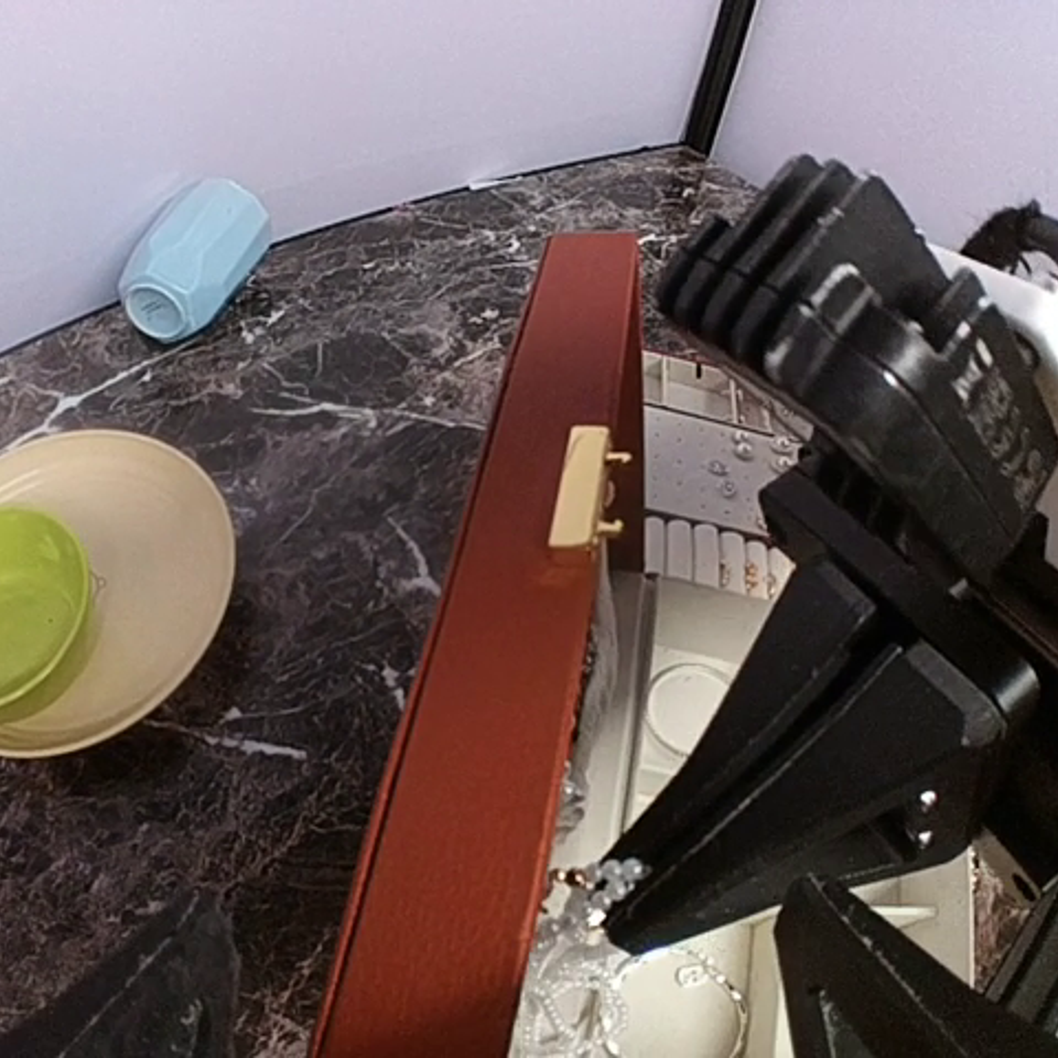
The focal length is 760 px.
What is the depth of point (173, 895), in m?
0.280
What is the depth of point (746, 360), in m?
0.066
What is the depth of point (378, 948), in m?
0.098
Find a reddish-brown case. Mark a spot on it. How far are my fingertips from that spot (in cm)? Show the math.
Where the fingertips would meet: pixel (511, 932), depth ~ 9.2 cm
Reddish-brown case: pixel (450, 882), depth ~ 10.4 cm
Forward = object depth - fingertip depth = 10.4 - 9.2 = 1.2 cm
Right of the fingertips ~ -0.9 cm
Down from the fingertips ~ -0.2 cm
Straight-line distance = sqrt(forward**2 + right**2 + down**2) = sqrt(1.2**2 + (-0.9)**2 + (-0.2)**2) = 1.5 cm
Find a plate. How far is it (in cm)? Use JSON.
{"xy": [142, 505], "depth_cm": 38.8}
